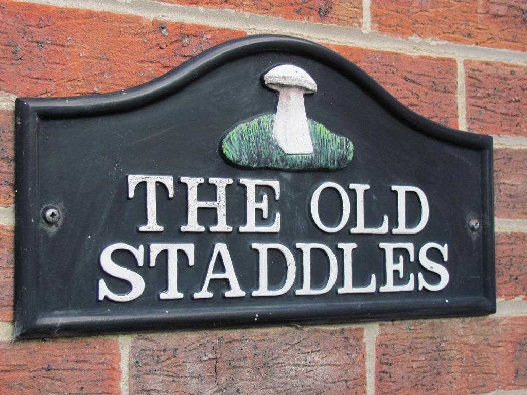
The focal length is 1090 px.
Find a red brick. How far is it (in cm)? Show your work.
Pixel: (412, 81)
Edges: (328, 46), (456, 103)
Apparent size = √((456 − 328)² + (103 − 46)²) = 140 px
True size ≈ 11.5 cm
Depth = focal length × true size ÷ apparent size = 1090 × 11.5 ÷ 140 = 89.5 cm
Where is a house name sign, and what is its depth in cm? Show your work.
Pixel: (247, 201)
Edges: (19, 204), (491, 197)
Apparent size = √((491 − 19)² + (204 − 197)²) = 472 px
True size ≈ 34.8 cm
Depth = focal length × true size ÷ apparent size = 1090 × 34.8 ÷ 472 = 80.4 cm
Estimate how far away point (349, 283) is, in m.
0.837
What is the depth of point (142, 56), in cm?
79.7
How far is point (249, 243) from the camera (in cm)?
80.6
